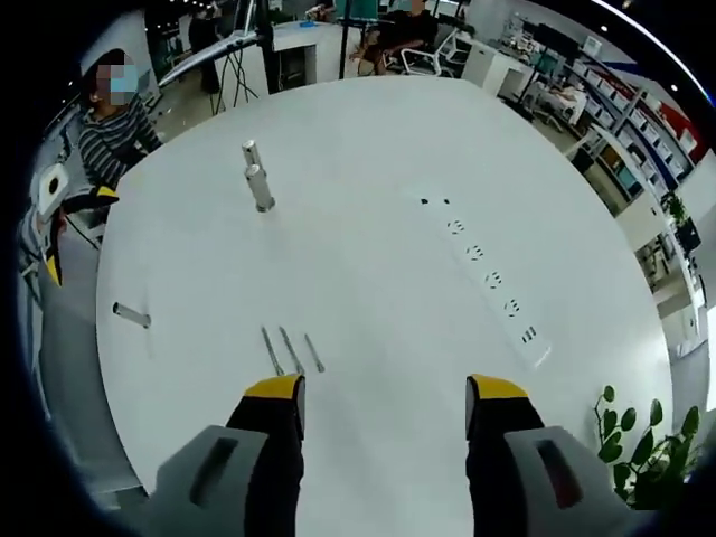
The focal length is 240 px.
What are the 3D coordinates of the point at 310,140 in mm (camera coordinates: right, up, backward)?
(-106, 223, -340)

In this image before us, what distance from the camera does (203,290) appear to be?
0.729 ft

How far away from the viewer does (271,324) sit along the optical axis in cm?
21.8

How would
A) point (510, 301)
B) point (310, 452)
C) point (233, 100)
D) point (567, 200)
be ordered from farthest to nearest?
point (233, 100) → point (567, 200) → point (510, 301) → point (310, 452)

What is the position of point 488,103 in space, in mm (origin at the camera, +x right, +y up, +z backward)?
(353, 527, -528)

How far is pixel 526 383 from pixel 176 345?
0.408 metres

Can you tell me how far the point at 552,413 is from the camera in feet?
0.652

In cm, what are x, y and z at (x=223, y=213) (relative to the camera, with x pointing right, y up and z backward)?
(-20.4, 8.3, -26.6)

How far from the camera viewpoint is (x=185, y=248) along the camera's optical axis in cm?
23.9

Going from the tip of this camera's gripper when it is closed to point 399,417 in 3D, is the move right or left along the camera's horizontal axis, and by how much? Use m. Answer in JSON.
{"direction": "right", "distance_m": 0.020}

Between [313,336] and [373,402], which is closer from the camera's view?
[373,402]

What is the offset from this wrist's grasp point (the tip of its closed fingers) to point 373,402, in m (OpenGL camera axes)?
(-0.005, -0.058, -0.073)

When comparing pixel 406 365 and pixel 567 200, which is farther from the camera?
pixel 567 200

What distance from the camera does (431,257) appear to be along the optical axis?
0.268 m

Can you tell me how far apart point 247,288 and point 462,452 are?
0.287 m

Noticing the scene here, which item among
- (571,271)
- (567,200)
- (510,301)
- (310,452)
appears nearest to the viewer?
(310,452)

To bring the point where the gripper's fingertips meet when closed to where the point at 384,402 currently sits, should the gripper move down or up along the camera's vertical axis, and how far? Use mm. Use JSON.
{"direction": "down", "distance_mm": 58}

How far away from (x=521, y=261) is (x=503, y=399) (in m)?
0.267

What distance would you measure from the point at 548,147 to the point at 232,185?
77.9 centimetres

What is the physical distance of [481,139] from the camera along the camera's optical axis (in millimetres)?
407

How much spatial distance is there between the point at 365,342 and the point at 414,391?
6.8 cm

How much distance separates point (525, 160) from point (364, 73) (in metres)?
2.128

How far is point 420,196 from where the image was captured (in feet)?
1.009

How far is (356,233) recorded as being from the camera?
0.890 ft

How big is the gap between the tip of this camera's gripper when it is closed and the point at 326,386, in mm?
99

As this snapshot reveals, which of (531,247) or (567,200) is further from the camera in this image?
(567,200)

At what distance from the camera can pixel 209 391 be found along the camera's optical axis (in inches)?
7.06
